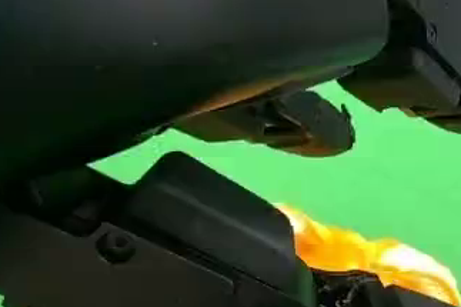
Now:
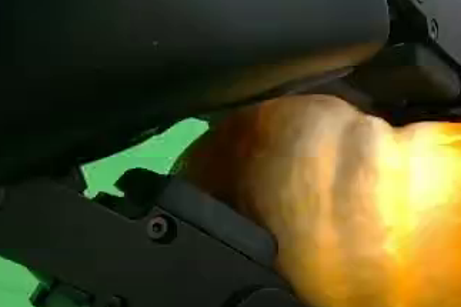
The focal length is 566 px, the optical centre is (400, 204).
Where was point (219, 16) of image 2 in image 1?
on the gripper
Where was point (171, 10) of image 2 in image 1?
on the gripper
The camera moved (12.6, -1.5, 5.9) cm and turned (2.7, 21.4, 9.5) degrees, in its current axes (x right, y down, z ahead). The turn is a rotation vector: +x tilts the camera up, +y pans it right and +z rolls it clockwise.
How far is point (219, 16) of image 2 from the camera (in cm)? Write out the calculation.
In image 1: it moves with the camera, so can't triangulate
Depth by eye: about 6.5 cm
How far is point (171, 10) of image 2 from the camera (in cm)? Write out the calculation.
In image 1: it moves with the camera, so can't triangulate
Depth by eye: about 6.1 cm
